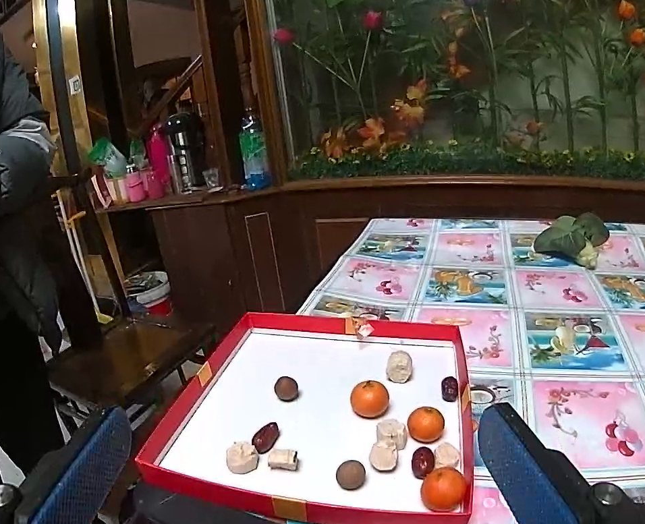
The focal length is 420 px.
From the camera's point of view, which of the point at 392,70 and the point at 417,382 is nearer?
the point at 417,382

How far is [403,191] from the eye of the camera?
1538mm

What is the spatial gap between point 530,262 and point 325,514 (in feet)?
1.892

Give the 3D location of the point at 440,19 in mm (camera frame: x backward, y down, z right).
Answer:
(-1326, -912, 446)

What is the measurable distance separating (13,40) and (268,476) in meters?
4.364

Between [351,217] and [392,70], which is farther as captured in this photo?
[351,217]

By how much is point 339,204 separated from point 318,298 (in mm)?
1082

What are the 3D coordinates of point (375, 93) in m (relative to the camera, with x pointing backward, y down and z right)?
(-1.520, -0.657, 0.209)

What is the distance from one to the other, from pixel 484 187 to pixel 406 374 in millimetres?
1211

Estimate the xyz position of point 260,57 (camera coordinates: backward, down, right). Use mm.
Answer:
(-1546, -839, -244)

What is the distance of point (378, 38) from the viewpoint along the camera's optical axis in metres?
1.429

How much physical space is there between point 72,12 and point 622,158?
2.648 metres

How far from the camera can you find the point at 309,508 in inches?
9.77

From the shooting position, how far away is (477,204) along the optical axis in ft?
4.797

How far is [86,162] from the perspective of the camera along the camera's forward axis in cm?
190.0

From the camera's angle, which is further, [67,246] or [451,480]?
[67,246]

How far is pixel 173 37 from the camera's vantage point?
413.5 centimetres

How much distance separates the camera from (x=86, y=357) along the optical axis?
1.022m

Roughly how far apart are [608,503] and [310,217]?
1668 mm

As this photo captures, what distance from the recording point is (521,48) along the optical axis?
1280 millimetres

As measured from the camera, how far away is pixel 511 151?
1.447 m

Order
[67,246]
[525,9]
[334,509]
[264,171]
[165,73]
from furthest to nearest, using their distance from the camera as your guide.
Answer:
[165,73]
[264,171]
[525,9]
[67,246]
[334,509]

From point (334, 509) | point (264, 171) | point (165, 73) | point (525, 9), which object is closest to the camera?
point (334, 509)
